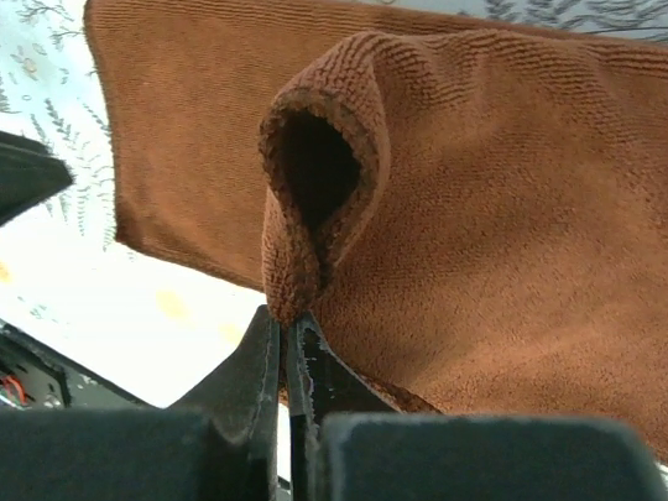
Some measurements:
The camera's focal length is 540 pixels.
<question>Determine the distance from the point at [71, 271] to the point at [565, 290]. (in cm)</question>
<answer>About 30.8 centimetres, straight-line.</answer>
<question>Which is nearer in depth, the point at [515, 322] or the point at [84, 210]?</question>
<answer>The point at [515, 322] is the nearer one.</answer>
<question>Between the point at [311, 339] and the point at [276, 230], how far is it? (in cm)</question>
<answer>Looks like 2.8 centimetres.</answer>
<question>So how far away from us is the point at [276, 230] in this picture? (in cm)</question>
<answer>I'd estimate 12.4 centimetres.</answer>
<question>Work out how far the point at [311, 339] is from the camera's viewpoint. (in cm)</question>
<answer>The point at [311, 339] sits about 11.1 centimetres away.</answer>
<question>How much is the distance from the point at [515, 322] to the point at [84, 210]? (in cm)</question>
<answer>Around 25.3 centimetres, point to point.</answer>
